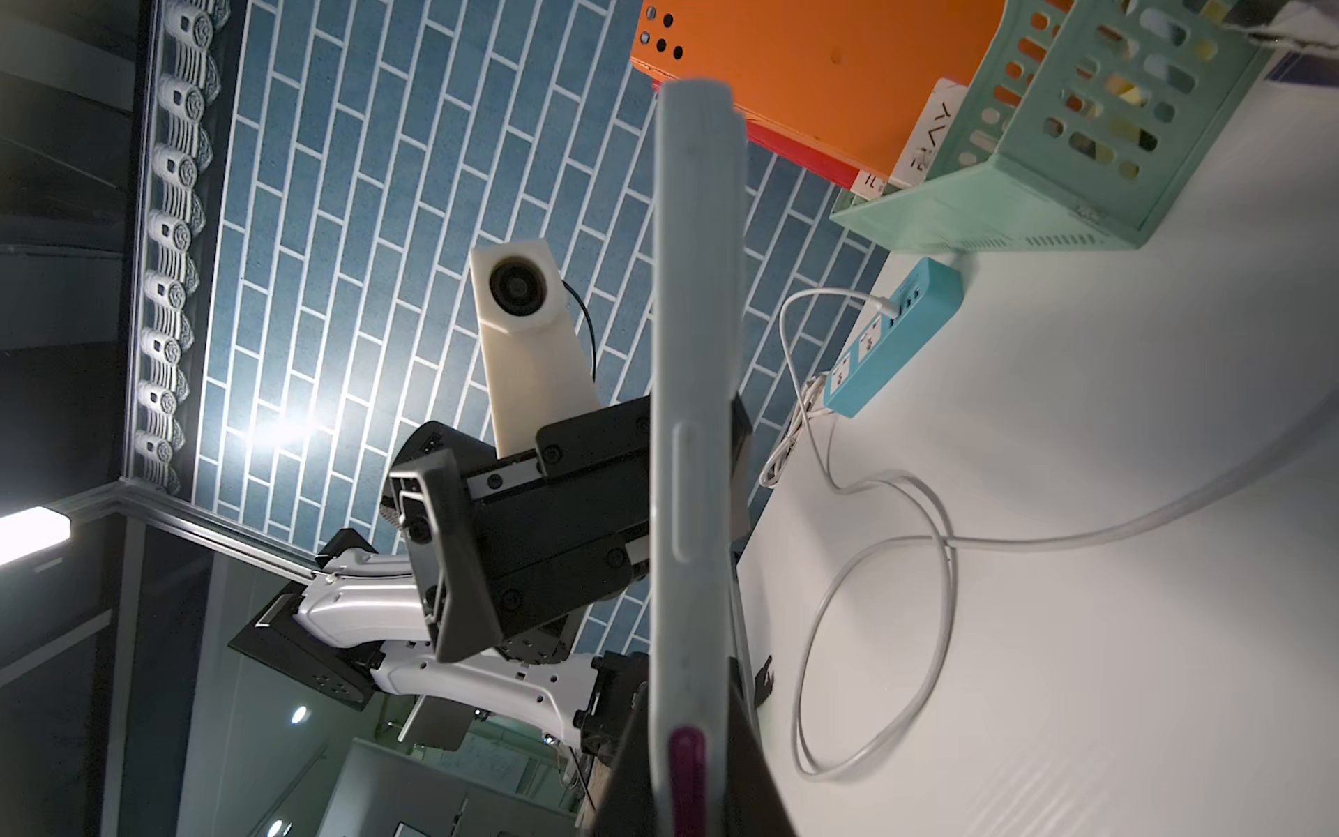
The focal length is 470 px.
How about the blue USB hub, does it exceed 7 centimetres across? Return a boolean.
False
